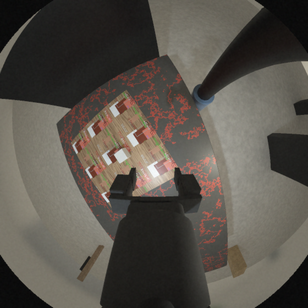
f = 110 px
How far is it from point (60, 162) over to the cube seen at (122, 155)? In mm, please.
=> roughly 1629 millimeters
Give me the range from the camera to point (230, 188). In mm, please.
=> roughly 1088 millimeters
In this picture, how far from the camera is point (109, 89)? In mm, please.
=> roughly 439 millimeters
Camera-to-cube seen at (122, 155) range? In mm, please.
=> roughly 432 millimeters
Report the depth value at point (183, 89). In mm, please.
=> roughly 401 millimeters
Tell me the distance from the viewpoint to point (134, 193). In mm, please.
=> roughly 500 millimeters
